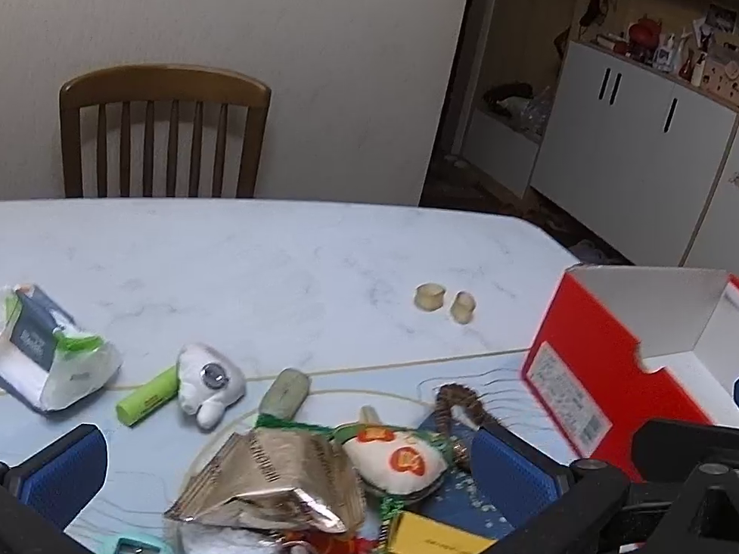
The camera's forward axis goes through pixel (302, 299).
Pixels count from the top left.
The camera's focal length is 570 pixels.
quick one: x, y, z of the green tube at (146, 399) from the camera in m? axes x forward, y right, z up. 0.367, -0.097, -0.071
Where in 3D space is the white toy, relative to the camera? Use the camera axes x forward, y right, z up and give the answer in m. 0.376, -0.054, -0.057
